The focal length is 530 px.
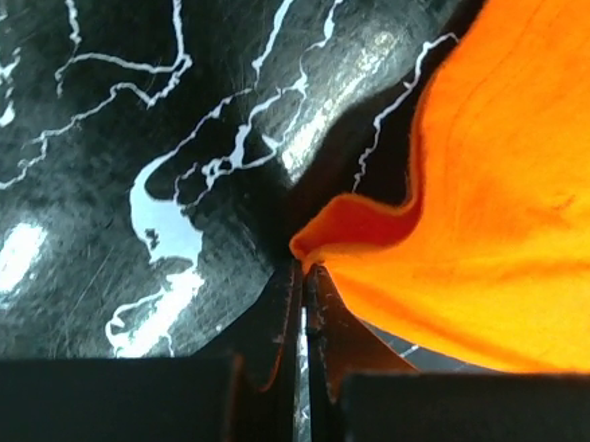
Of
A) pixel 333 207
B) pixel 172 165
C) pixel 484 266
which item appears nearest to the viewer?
pixel 172 165

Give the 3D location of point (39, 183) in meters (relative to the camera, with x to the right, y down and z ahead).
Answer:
(-0.055, -0.008, 0.114)

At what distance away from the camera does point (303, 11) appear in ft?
0.34

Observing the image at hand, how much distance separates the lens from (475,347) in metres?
0.21

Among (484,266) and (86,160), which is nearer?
(86,160)

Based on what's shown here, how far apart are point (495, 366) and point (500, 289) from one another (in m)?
0.05

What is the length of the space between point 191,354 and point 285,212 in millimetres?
60

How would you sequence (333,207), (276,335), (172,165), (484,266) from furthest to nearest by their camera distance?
(484,266)
(333,207)
(172,165)
(276,335)

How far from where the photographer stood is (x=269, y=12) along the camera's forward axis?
10.2 centimetres

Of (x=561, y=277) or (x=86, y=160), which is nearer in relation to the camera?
(x=86, y=160)

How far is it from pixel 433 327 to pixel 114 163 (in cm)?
13.0

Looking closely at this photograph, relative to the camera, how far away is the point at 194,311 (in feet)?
0.51

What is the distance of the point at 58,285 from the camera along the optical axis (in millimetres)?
135

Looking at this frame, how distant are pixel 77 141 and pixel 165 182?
0.83 inches

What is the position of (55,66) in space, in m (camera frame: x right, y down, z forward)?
(-0.045, -0.029, 0.099)

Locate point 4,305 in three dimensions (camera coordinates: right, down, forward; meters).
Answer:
(-0.073, 0.021, 0.134)

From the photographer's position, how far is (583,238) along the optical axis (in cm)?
18.1

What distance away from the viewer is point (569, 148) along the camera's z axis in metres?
0.15

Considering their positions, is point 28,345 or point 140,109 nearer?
point 140,109

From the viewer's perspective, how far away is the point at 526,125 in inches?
5.51

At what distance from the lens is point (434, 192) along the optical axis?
146 mm

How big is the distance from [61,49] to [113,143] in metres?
0.02
